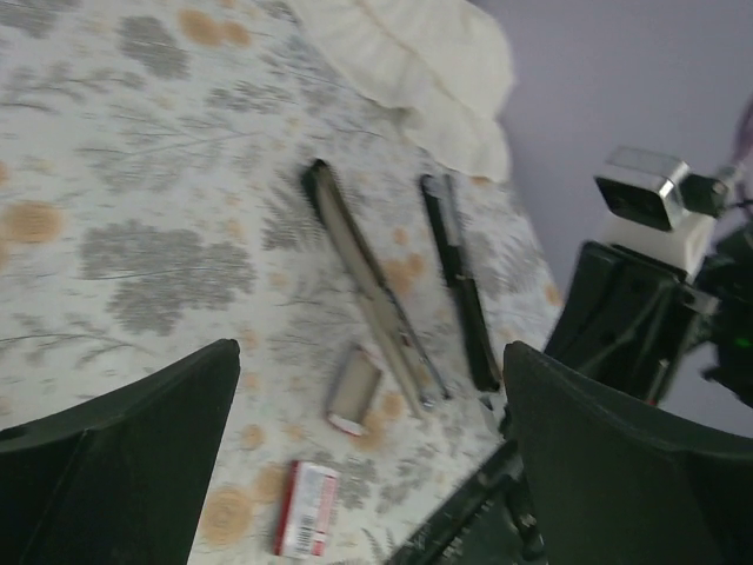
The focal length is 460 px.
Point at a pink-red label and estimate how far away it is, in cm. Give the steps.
Pixel: (304, 509)
Endpoints: (282, 506), (332, 515)
Size in pixels = √((332 - 282)² + (515 - 506)²) = 51 px
Real size ≈ 4.1 cm
Distance = focal length × real size / size in pixels = 460 × 4.1 / 51 = 37.0 cm
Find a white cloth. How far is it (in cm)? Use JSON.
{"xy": [400, 59], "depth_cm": 58.6}
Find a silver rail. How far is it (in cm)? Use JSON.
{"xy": [371, 288], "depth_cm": 45.8}
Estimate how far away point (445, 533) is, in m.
0.46
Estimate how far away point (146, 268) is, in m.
0.34
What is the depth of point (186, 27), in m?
0.42
